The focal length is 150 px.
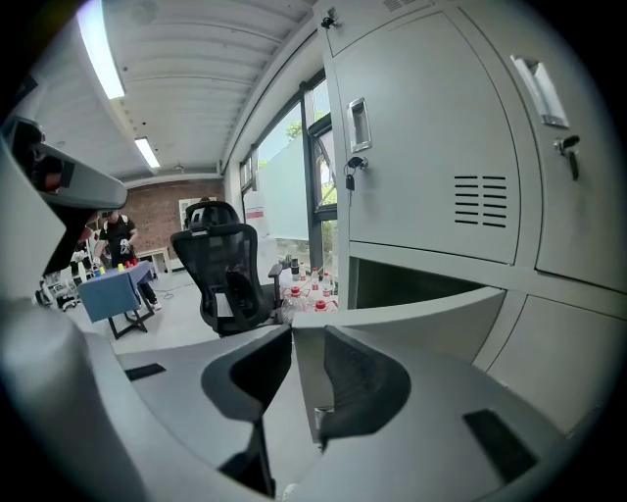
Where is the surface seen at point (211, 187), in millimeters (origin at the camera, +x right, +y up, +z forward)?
(-2713, 1779, 3389)

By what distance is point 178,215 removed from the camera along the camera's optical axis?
3.00m

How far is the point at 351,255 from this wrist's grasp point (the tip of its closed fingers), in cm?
20.3

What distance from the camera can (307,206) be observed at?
1394 mm

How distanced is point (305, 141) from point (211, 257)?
1.32 meters

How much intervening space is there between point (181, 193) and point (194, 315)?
3.33 meters

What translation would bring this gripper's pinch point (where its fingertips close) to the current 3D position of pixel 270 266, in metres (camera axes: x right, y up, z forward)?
(-0.398, -0.078, 1.351)

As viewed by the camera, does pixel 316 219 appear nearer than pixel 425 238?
No

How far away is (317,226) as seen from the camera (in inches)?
56.26

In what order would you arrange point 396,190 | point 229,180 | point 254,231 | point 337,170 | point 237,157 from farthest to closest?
point 229,180, point 237,157, point 254,231, point 337,170, point 396,190

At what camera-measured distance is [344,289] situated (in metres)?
0.32

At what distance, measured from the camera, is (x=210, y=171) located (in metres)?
3.28

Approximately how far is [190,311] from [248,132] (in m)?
2.84

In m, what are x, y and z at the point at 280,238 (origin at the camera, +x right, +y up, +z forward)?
(-0.468, 0.222, 2.242)

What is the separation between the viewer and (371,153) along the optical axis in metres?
0.21

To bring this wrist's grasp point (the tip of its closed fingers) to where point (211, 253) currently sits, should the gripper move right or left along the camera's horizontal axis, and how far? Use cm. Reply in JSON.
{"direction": "left", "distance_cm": 50.5}

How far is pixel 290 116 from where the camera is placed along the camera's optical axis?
4.872 ft

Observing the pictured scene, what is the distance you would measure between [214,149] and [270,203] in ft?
7.29

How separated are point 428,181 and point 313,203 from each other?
4.153ft

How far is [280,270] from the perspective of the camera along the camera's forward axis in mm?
1083

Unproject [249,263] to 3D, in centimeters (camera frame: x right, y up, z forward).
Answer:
(-32.8, -5.3, 75.4)

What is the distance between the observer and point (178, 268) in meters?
3.20

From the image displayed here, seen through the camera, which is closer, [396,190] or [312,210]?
[396,190]

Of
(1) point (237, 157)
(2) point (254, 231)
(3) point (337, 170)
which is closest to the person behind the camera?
(3) point (337, 170)

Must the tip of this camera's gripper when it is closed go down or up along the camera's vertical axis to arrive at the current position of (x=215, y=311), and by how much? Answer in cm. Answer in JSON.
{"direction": "down", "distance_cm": 29.2}

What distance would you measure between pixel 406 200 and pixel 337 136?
0.614 feet
